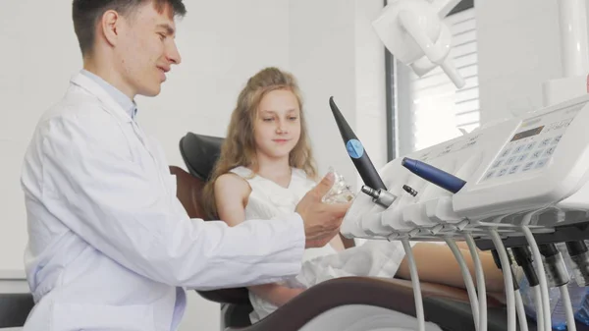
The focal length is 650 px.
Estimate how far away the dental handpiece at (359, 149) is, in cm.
73.1
